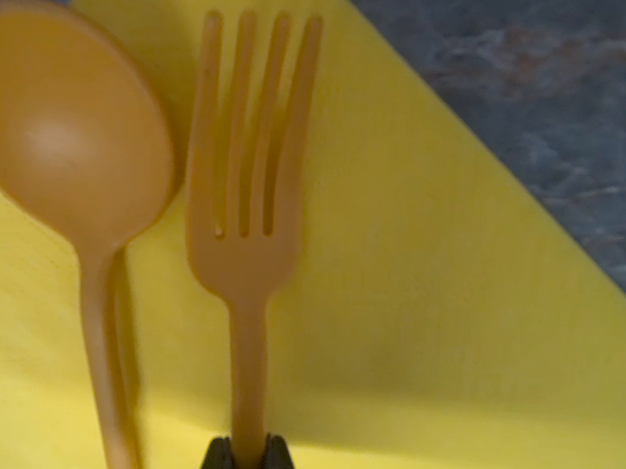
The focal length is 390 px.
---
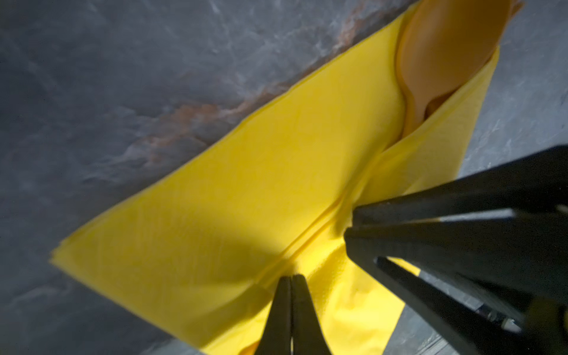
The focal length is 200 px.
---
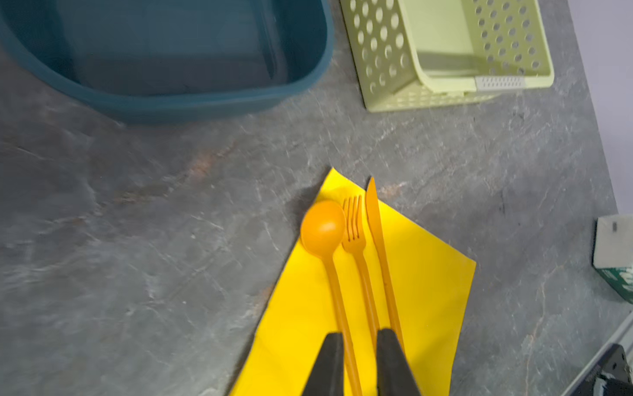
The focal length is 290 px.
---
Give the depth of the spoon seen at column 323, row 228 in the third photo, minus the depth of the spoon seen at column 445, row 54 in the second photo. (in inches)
5.7 inches.
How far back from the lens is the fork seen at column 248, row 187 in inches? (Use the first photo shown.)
3.0 inches.
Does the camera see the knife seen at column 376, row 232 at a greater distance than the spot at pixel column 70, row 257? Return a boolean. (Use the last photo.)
True
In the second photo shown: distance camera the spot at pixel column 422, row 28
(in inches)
3.3 inches.
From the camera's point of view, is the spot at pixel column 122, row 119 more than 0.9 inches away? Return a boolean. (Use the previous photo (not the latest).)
True
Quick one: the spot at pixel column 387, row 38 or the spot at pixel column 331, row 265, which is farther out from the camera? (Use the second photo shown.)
The spot at pixel column 331, row 265.
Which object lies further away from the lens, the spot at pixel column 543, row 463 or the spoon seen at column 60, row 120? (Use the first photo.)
The spot at pixel column 543, row 463.
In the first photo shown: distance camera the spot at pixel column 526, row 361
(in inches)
3.7 inches.
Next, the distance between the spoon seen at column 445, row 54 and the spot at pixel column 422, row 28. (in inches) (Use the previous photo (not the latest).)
0.7 inches.
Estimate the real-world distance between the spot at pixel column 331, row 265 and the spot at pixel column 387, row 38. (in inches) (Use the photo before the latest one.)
4.0 inches.
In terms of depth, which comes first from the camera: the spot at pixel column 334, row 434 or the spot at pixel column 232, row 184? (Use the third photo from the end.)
The spot at pixel column 232, row 184.
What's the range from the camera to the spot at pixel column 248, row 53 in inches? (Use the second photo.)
2.5 inches.
